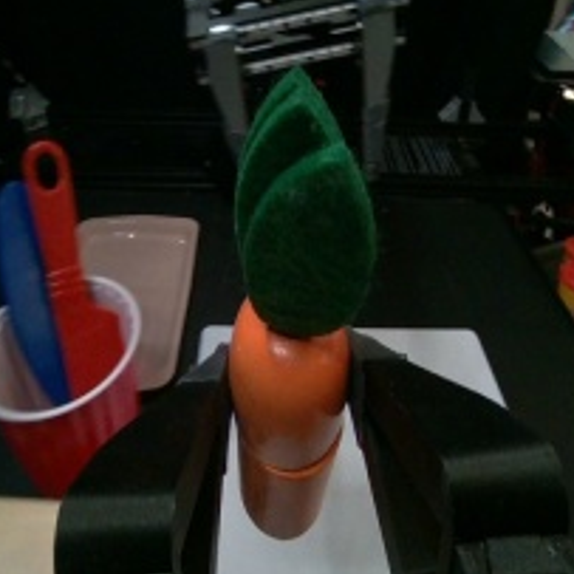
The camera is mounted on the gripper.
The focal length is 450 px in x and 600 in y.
Quick one: depth of pixel (298, 564)? In centimeters, please. A rough figure will do. Just the number. 29
Find which of pixel (7, 275) and pixel (156, 233) lies farther from the camera. pixel (156, 233)
How far off is pixel (103, 295) from whoever took this picture? In centimeters, please. A rough figure will do. Just the number. 30
I'd like the distance from the camera to pixel (24, 224). In centimeters, please. A rough figure will do. Just the number. 27
In this picture, how far from the camera is pixel (4, 216)? In centimeters, please. A rough figure will do. Just the number. 27
What's the straight distance from pixel (7, 275) over to pixel (103, 295)? In centimeters, please. A rough figure will do. Just the number. 6
